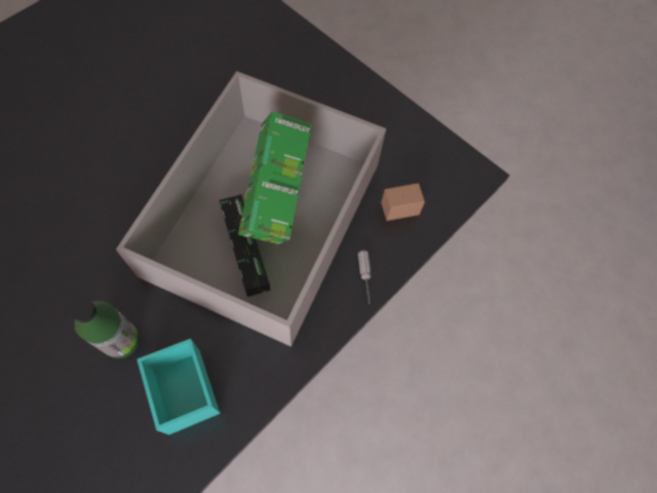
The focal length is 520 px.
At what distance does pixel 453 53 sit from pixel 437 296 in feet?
3.345

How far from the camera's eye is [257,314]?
798 millimetres

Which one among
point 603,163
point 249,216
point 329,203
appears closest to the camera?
point 249,216

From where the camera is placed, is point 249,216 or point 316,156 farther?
point 316,156

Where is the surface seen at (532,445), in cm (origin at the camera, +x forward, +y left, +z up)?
(148.0, -57.6, -56.1)

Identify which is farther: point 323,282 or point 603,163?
point 603,163

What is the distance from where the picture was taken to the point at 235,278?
3.056 ft

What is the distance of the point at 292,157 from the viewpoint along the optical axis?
866 millimetres

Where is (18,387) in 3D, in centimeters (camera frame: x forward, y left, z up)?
(84.2, 49.8, -22.7)

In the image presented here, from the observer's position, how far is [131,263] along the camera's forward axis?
85.5 cm

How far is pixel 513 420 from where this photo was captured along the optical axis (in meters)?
1.505

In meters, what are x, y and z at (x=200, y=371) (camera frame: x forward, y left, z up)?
(0.791, 0.193, -0.188)

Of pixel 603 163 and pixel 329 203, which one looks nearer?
pixel 329 203

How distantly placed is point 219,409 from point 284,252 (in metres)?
0.293

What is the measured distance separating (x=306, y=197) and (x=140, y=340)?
1.288ft

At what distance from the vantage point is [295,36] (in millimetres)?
1177

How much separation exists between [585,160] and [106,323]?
1.737 meters

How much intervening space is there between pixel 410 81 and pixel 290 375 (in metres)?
1.461

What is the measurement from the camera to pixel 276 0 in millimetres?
1220

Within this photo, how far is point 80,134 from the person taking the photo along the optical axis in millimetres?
1045

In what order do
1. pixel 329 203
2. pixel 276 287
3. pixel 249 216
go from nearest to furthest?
pixel 249 216 < pixel 276 287 < pixel 329 203

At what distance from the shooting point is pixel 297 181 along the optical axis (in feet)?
2.838

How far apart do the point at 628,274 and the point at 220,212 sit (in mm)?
1398
